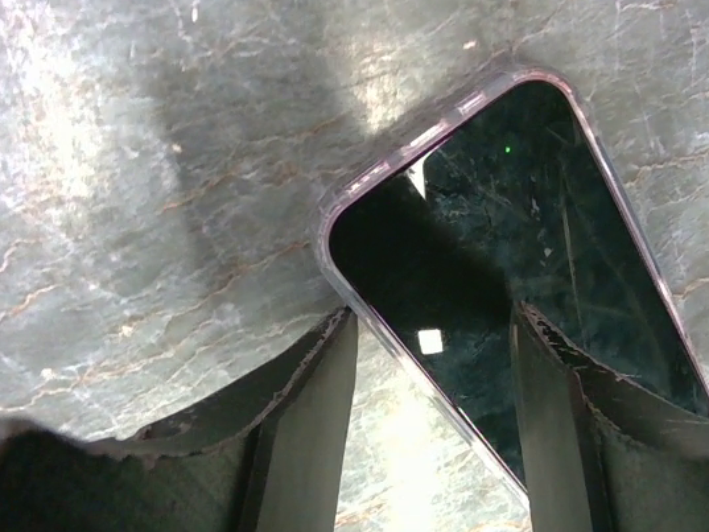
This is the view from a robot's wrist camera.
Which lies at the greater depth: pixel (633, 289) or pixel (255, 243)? pixel (633, 289)
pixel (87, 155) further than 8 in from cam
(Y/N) N
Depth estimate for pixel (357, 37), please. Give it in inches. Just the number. 4.9
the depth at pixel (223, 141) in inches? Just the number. 5.1
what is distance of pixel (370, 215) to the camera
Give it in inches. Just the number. 5.5
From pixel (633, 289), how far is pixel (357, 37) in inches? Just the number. 4.2
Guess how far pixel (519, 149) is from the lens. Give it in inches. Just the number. 5.5
